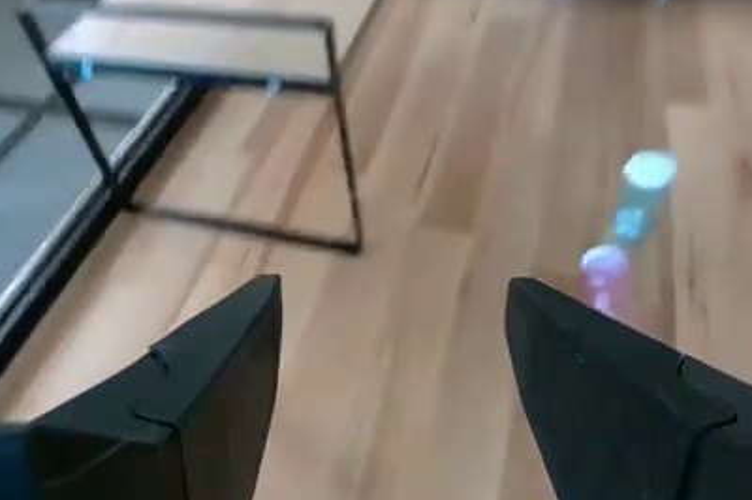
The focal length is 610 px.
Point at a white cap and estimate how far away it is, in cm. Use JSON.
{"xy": [649, 170], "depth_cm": 37.6}
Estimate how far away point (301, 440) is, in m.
0.34
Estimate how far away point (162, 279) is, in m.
0.44
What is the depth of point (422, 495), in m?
0.32
